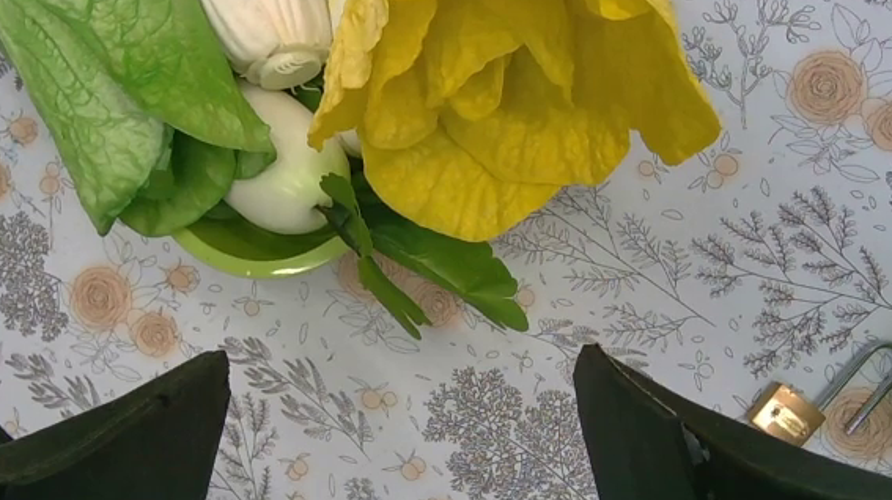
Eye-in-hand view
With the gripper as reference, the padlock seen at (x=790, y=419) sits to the right.
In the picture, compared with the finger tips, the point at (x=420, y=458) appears lower.
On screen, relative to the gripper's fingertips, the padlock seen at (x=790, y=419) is lower.
